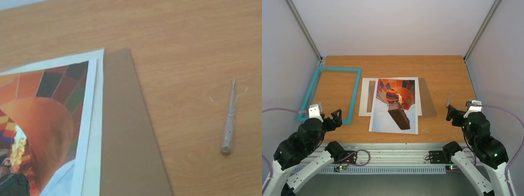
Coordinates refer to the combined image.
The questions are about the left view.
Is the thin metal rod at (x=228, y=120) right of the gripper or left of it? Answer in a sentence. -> For the thin metal rod at (x=228, y=120), it's right.
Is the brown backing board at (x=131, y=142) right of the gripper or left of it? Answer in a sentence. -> For the brown backing board at (x=131, y=142), it's left.
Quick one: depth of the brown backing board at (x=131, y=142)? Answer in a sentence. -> The depth is 42.6 centimeters.
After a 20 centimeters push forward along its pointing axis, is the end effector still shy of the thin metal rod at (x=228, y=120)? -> Yes.
